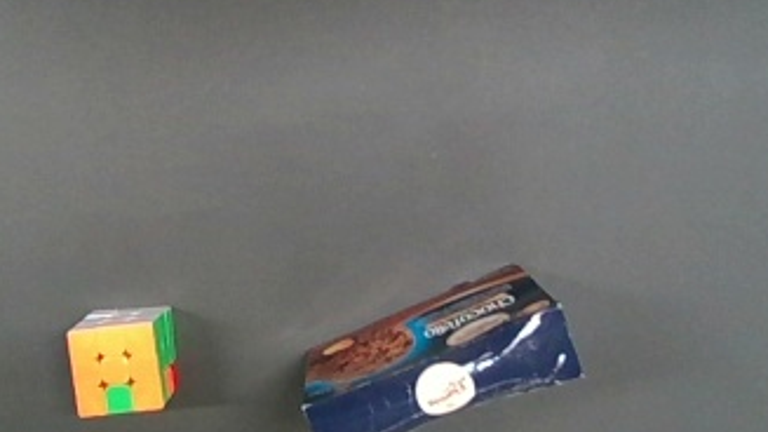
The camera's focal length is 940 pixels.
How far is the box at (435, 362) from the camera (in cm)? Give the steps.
Actual size ≈ 15.8 cm
Edge pixels: (307, 413), (563, 313)
Size in pixels = √((563 − 307)² + (413 − 313)²) = 275 px
Distance = focal length × actual size ÷ size in pixels = 940 × 15.8 ÷ 275 = 54.0 cm
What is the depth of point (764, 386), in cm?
63.0
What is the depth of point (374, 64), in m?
0.621
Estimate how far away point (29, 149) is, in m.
0.629
